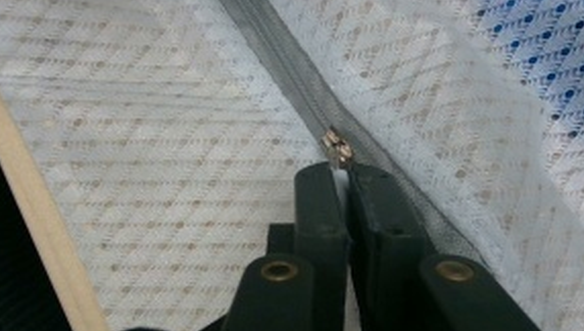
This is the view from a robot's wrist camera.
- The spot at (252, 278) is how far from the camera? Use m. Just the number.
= 0.064
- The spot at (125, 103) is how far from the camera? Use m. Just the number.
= 0.127
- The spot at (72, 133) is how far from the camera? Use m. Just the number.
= 0.124
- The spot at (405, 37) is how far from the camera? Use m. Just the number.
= 0.122
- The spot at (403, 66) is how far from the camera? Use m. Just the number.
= 0.122
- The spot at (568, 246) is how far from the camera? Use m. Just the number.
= 0.115
